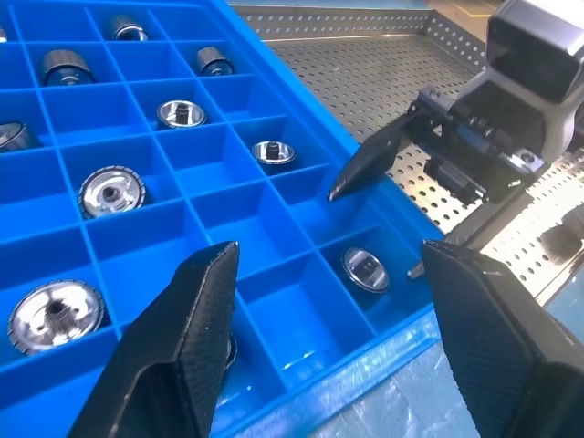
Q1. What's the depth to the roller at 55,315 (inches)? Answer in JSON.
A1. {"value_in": 6.0}

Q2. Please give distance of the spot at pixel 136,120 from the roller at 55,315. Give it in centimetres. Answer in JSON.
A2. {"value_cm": 13.9}

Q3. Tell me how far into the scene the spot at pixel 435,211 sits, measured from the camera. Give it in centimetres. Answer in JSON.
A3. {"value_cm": 33.8}

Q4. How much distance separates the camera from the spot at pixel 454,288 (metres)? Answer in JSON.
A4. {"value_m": 0.083}

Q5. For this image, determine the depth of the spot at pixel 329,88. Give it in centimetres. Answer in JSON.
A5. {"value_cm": 41.2}

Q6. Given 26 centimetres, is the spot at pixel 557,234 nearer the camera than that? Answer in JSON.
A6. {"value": false}

